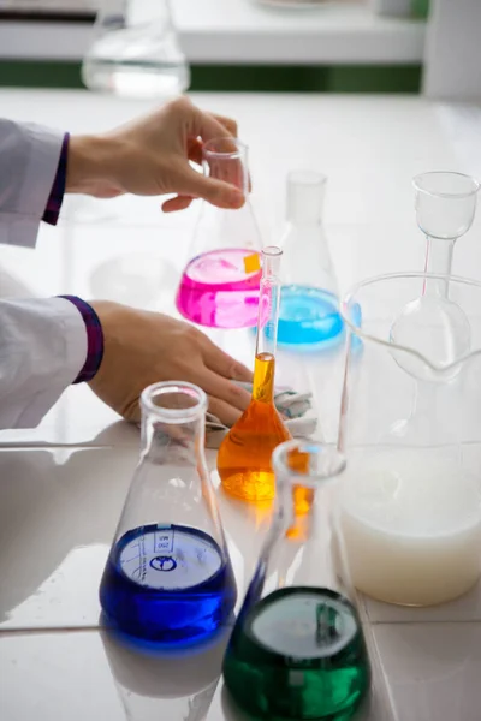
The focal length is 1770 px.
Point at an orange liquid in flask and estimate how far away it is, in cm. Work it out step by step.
Pixel: (256, 444)
Opposite edges: (253, 501), (262, 353)
Size in the image = √((262 − 253)² + (501 − 353)²) = 148 px
Actual size ≈ 9.6 cm
Distance from the camera = focal length × actual size ÷ size in the image = 1770 × 9.6 ÷ 148 = 114.8 cm
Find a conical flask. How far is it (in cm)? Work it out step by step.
Pixel: (170, 530)
Opposite edges: (165, 645), (174, 381)
Size in the image = √((174 − 165)² + (645 − 381)²) = 264 px
Actual size ≈ 15.5 cm
Distance from the camera = focal length × actual size ÷ size in the image = 1770 × 15.5 ÷ 264 = 103.9 cm
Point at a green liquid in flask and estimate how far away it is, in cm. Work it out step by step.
Pixel: (298, 657)
Opposite edges: (224, 660), (367, 655)
Size in the image = √((367 − 224)² + (660 − 655)²) = 143 px
Actual size ≈ 7.8 cm
Distance from the camera = focal length × actual size ÷ size in the image = 1770 × 7.8 ÷ 143 = 96.5 cm
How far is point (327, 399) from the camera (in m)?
1.274
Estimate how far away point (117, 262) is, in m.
1.499
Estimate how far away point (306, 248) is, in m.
1.389
